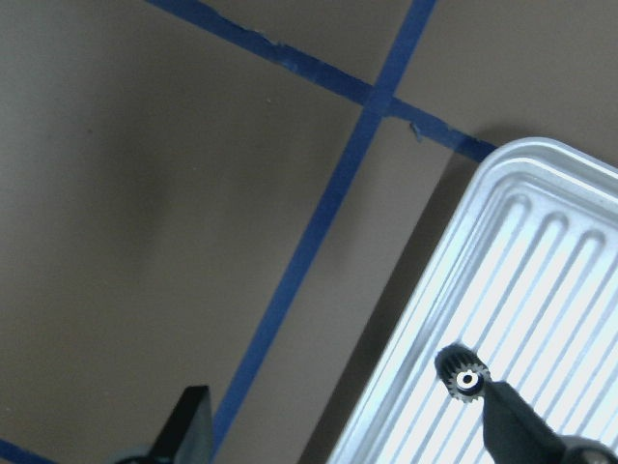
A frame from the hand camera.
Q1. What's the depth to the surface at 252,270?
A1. about 215 millimeters

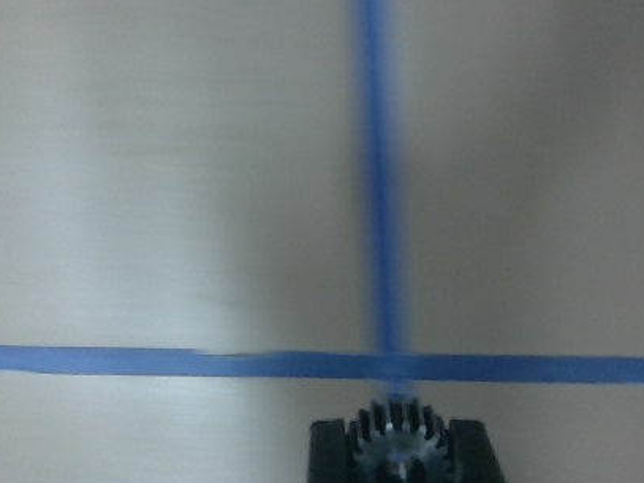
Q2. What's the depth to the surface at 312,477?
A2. about 133 millimeters

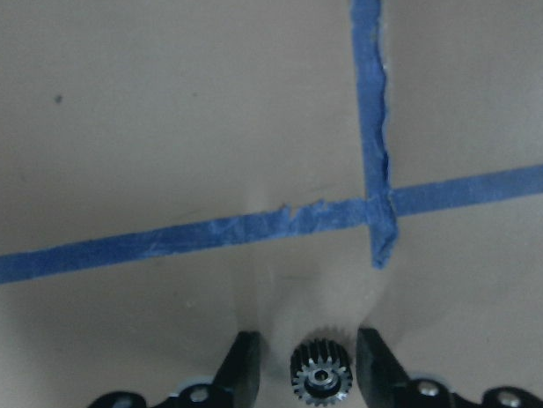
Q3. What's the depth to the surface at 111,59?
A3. about 120 millimeters

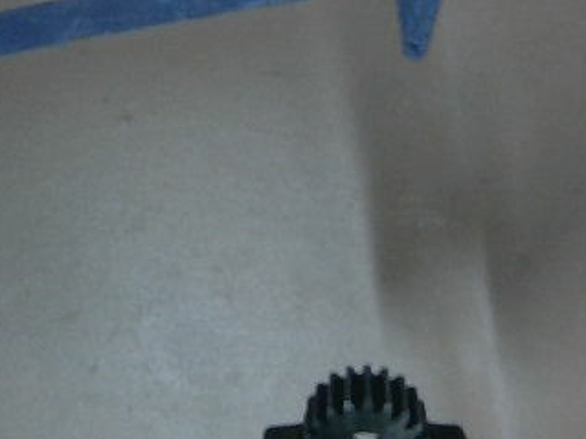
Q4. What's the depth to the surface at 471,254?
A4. about 194 millimeters

